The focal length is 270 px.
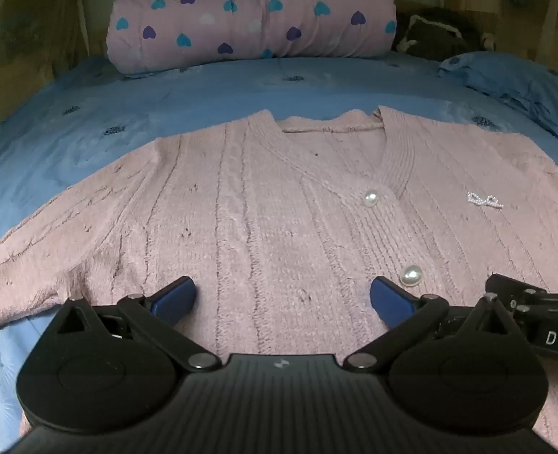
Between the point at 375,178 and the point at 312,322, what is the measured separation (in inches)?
5.51

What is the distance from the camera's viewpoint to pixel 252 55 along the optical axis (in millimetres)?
657

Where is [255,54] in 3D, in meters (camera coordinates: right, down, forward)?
(-0.067, -0.484, 0.652)

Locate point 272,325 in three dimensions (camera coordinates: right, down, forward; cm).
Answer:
(-0.3, 4.9, 13.0)

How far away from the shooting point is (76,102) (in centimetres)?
58.7

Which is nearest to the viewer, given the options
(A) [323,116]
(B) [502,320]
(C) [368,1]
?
(B) [502,320]

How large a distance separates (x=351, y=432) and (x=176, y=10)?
2.784 ft

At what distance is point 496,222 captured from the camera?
0.556 ft

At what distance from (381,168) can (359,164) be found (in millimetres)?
22

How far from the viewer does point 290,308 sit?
0.14 metres

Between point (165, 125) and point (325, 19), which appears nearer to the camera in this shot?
point (165, 125)

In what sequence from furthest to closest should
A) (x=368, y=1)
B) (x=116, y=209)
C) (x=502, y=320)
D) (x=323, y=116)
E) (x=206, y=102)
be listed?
(x=368, y=1) → (x=206, y=102) → (x=323, y=116) → (x=116, y=209) → (x=502, y=320)

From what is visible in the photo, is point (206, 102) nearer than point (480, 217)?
No

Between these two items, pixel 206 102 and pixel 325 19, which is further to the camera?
pixel 325 19

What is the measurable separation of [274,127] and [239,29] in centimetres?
52.0

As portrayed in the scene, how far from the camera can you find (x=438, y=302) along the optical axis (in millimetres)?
87

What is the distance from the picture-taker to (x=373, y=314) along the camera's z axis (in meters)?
0.13

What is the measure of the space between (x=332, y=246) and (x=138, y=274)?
127 mm

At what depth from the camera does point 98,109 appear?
0.48 meters

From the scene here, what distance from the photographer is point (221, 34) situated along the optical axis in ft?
1.93

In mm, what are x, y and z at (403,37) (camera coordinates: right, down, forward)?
(502, -759, 812)

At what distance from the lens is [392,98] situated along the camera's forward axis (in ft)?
1.19

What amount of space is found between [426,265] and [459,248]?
0.04 meters
